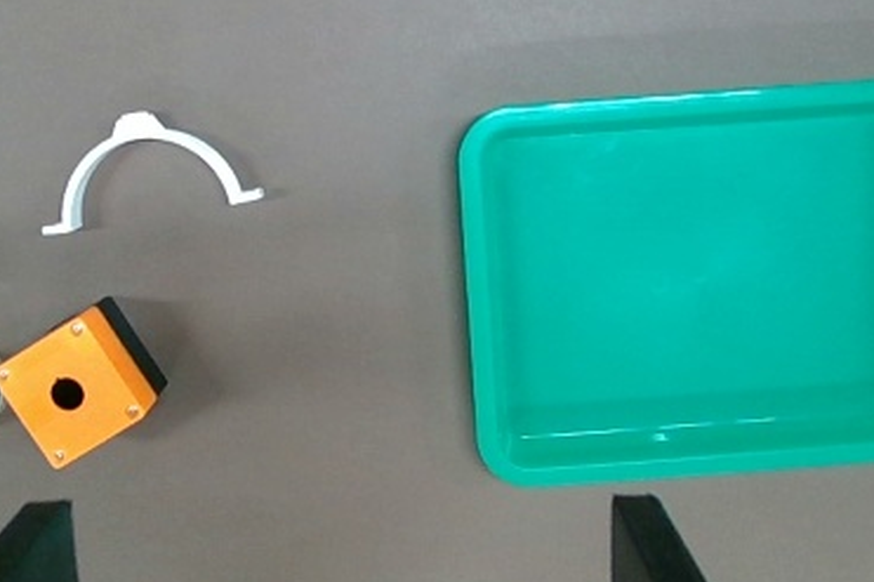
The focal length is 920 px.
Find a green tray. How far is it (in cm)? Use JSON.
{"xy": [714, 274], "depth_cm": 64.3}
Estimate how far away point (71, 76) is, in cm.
62.7
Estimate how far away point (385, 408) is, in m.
0.654
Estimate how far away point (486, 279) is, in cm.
61.5
